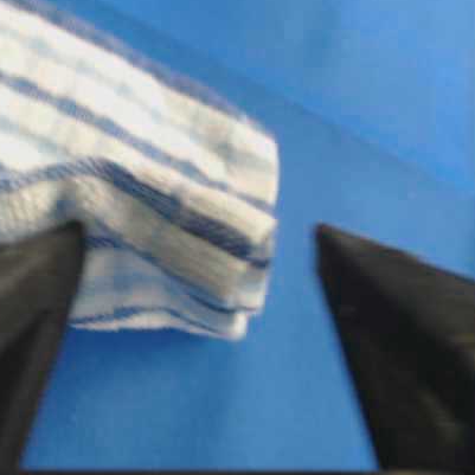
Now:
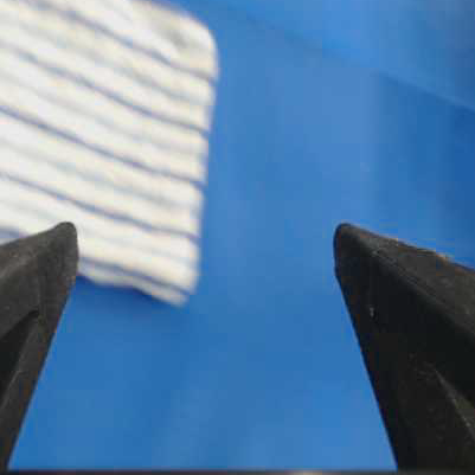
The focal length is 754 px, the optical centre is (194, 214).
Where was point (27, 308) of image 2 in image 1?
on the gripper
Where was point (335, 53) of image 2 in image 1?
[442, 185]
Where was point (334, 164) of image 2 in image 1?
hidden
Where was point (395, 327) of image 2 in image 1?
on the gripper
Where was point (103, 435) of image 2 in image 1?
out of view
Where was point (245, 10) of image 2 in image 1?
[325, 115]
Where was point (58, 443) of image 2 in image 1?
out of view
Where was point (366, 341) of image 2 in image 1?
on the gripper
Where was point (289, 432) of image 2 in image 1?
out of view
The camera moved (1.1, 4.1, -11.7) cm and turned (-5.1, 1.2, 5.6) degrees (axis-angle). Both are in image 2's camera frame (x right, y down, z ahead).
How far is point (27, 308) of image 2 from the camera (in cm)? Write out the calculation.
In image 1: it moves with the camera, so can't triangulate
Estimated depth ≈ 13.6 cm
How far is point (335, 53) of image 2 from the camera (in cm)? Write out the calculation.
In image 1: (442, 185)
Lens distortion: small
Without the rotation = (442, 185) rotated by (5.1, -1.2, -5.6) degrees = (419, 94)
Parallax in x = 419 - 335 = 84 px
Pixels from centre = 419 - 194 = 225 px
Depth = (focal length · move right - pixels from centre · move ahead) / parallax = (754 · 1.1 - 225 · (-11.7)) / 84 = (829.4 - (-2632.5)) / 84 = 3461.9 / 84 = 41.2 cm
